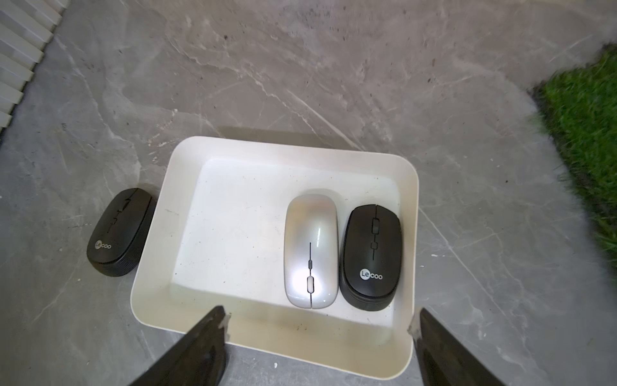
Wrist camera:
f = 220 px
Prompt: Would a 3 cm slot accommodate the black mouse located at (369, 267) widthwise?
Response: nope

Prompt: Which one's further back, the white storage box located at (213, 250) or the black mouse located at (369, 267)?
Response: the white storage box

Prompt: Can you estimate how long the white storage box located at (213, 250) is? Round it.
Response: 27 cm

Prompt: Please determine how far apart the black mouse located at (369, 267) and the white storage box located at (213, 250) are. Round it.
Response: 18 cm

